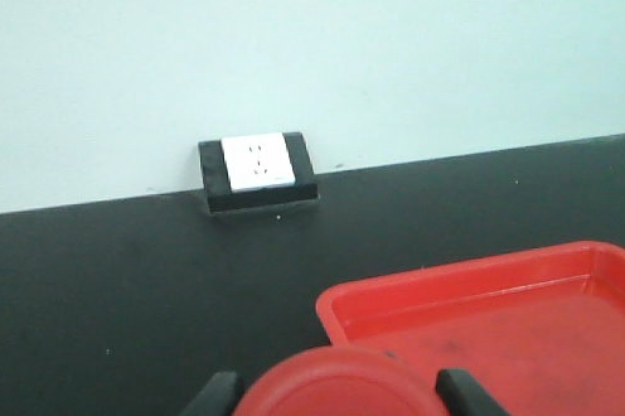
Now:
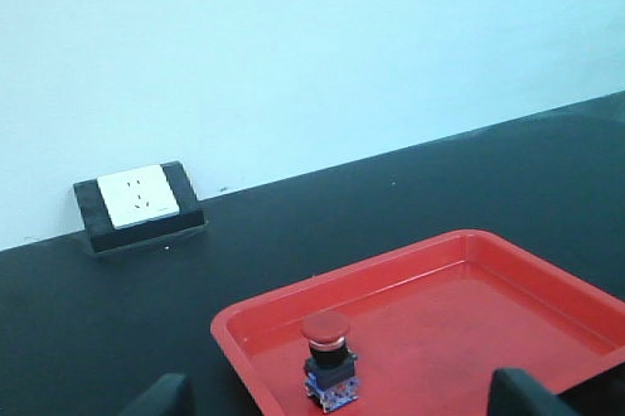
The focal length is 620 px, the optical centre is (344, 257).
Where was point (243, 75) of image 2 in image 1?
[378, 52]
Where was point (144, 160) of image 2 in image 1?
[266, 127]
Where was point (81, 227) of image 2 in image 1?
[200, 185]
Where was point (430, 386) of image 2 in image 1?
[539, 405]
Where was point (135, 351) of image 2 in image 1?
[239, 315]
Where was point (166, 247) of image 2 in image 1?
[278, 217]
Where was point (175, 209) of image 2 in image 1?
[291, 180]
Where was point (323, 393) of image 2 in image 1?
hidden
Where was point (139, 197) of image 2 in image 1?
[258, 163]
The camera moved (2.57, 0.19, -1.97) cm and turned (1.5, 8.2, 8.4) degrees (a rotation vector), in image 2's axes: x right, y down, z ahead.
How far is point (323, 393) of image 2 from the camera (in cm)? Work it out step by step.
Match in image 1: hidden, so can't triangulate
Depth by eye ≈ 49.5 cm
